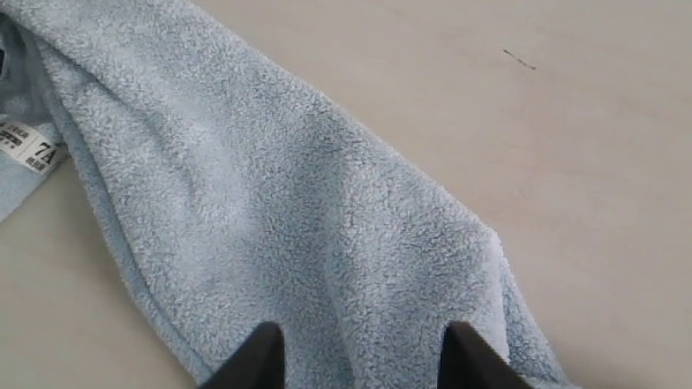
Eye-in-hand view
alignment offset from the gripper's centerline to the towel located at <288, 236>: Left 0.038 meters and down 0.043 meters
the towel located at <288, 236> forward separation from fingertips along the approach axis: 0.169 meters
